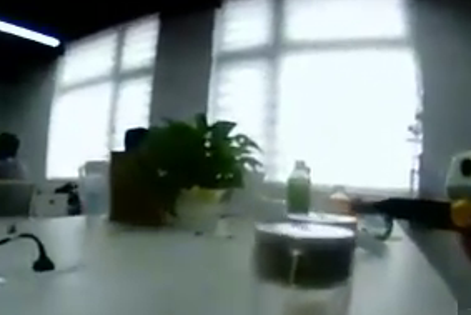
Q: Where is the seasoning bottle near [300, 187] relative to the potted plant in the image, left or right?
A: right
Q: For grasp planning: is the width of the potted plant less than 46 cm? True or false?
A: True
